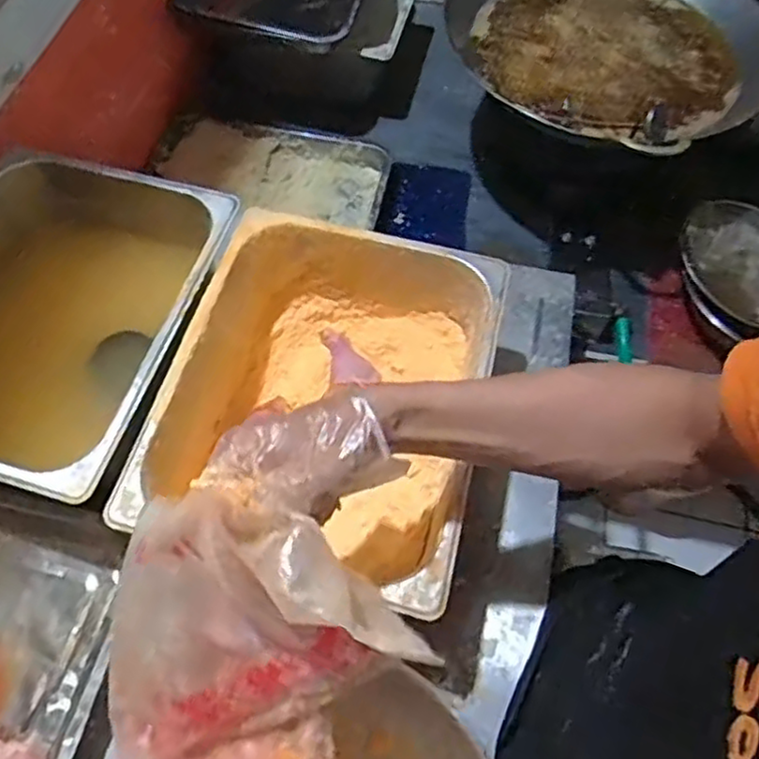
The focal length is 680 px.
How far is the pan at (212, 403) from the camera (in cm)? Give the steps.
Opposite edges: (481, 270), (385, 597)
Real size ≈ 31.5 cm
Apparent size = sqrt((481 - 385)^2 + (597 - 270)^2) = 341 px
Distance from the camera = focal length * real size / apparent size = 680 * 31.5 / 341 = 62.8 cm
